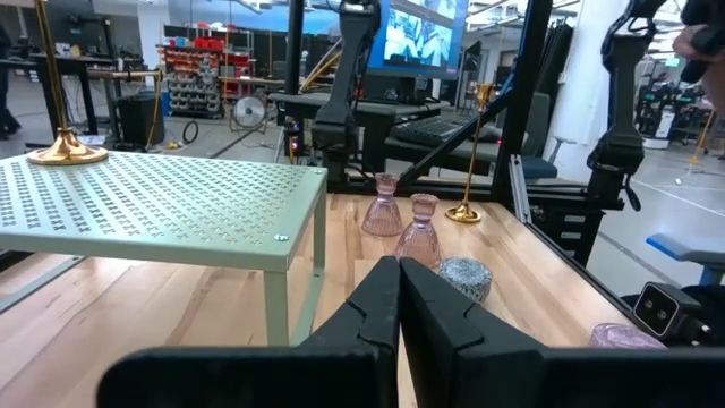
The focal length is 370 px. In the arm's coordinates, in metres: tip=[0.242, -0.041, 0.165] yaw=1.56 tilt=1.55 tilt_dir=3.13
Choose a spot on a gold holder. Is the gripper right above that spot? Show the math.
Gold holder: pixel (69, 152)
Going straight down, the gripper lands: below the image
Gap right in the image ~ -0.311 m
Gap up in the image ~ 0.271 m
Image right, in the arm's axes = (cos(yaw), sin(yaw)) = (cos(1.56), sin(1.56)) = (0.011, 1.000)
Image up, in the arm's axes = (-sin(yaw), cos(yaw)) = (-1.000, 0.011)
Move = gap right * image right + gap up * image up = -0.311 * (0.011, 1.000) + 0.271 * (-1.000, 0.011) = (-0.274, -0.308) m
Goal = tip + move = (0.242, -0.041) + (-0.274, -0.308) = (-0.032, -0.349) m
Distance to move = sqrt((-0.274)**2 + (-0.308)**2) = 0.412 m
Lined up (within 0.02 m)? 0.412 >= 0.02, so no
